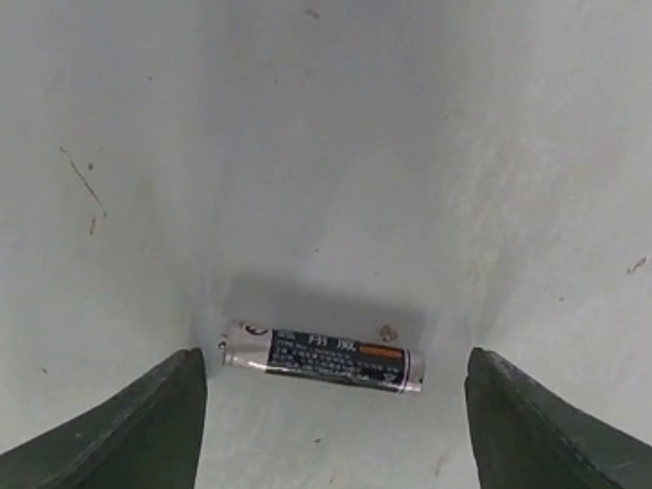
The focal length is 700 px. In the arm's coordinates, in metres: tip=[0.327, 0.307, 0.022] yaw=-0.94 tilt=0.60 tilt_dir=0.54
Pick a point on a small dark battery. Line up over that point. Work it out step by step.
Small dark battery: at (278, 351)
Where the gripper would land: (333, 363)
Gap right in the image: about -0.012 m
Gap up in the image: about 0.004 m
Image right, in the arm's axes = (cos(yaw), sin(yaw)) = (cos(-0.94), sin(-0.94)) = (0.590, -0.808)
Image up, in the arm's axes = (-sin(yaw), cos(yaw)) = (0.808, 0.590)
Move = gap right * image right + gap up * image up = -0.012 * (0.590, -0.808) + 0.004 * (0.808, 0.590) = (-0.004, 0.012) m
Goal = tip + move = (0.327, 0.307) + (-0.004, 0.012) = (0.323, 0.319) m
Length of the move = sqrt((-0.004)^2 + 0.012^2) = 0.013 m
Lined up before the move (within 0.02 m)? 0.013 < 0.02, so yes
